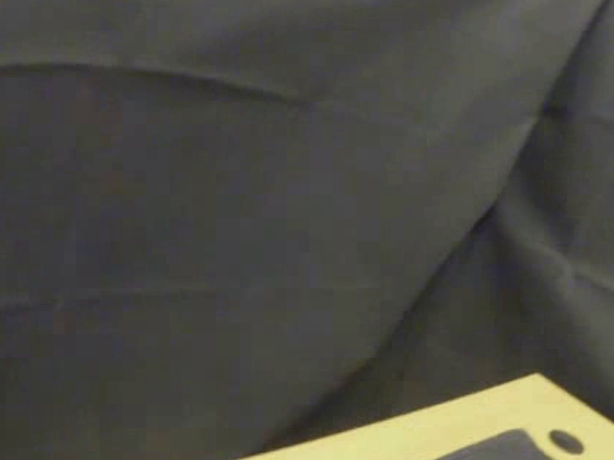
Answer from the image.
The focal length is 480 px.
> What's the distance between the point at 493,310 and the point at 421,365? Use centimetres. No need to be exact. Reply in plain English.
The direct distance between the point at 493,310 and the point at 421,365 works out to 40 centimetres.
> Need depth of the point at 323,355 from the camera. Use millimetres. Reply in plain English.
The point at 323,355 has a depth from the camera of 1307 millimetres.
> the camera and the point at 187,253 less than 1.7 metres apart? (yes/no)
yes
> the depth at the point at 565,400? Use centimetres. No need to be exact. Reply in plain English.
Relative to the camera, the point at 565,400 sits at a depth of 76 centimetres.
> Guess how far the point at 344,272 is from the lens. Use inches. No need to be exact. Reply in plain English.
The distance from the camera to the point at 344,272 is 49 inches.
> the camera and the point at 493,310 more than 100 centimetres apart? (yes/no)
yes
